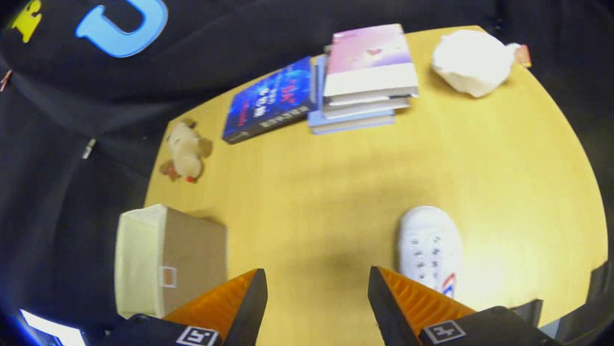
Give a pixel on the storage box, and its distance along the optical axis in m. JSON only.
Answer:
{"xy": [169, 260], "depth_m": 0.329}

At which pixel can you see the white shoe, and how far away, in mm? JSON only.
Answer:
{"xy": [428, 248], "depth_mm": 269}

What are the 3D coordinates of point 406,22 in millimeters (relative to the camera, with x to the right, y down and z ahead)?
(285, -509, 541)

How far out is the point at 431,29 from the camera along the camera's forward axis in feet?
1.769

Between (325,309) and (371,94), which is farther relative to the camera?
(371,94)

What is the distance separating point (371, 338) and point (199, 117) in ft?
2.872

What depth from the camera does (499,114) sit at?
0.334 meters

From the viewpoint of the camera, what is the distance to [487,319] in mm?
56

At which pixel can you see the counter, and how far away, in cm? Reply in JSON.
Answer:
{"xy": [325, 210], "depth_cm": 41.2}

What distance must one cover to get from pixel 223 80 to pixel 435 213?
81.8 cm

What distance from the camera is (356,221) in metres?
0.379

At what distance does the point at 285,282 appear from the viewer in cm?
38.2

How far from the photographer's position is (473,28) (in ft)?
1.470

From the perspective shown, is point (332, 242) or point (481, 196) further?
point (332, 242)

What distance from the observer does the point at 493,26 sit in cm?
43.9

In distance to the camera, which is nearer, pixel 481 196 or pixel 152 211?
pixel 481 196

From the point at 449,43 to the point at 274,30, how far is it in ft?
1.597

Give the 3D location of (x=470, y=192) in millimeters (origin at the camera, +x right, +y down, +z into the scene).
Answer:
(249, 33, 311)

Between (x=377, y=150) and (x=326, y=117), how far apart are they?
0.122 metres

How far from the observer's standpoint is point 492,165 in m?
0.309
